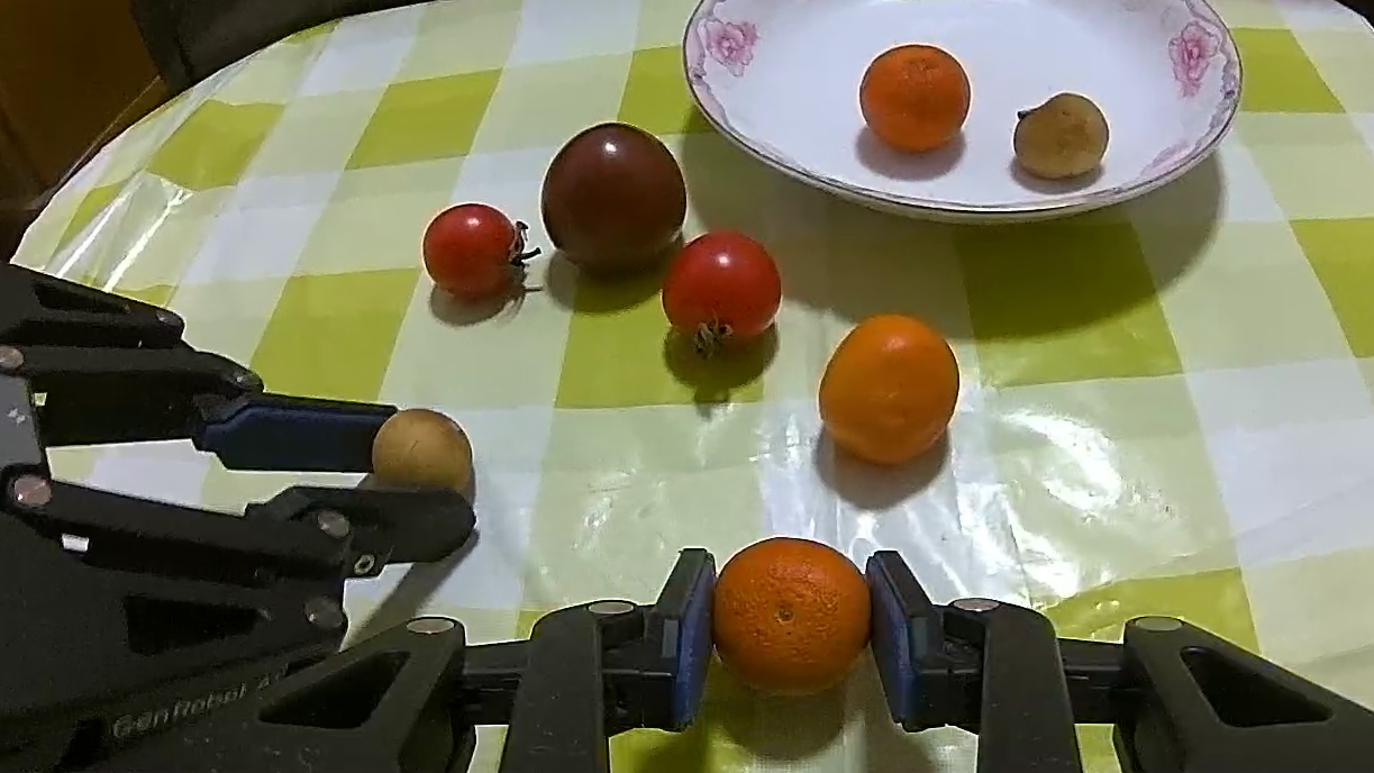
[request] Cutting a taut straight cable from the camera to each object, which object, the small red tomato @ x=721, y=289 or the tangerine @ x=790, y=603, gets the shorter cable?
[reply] the tangerine
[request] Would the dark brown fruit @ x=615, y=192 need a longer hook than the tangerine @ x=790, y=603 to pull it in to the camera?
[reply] yes
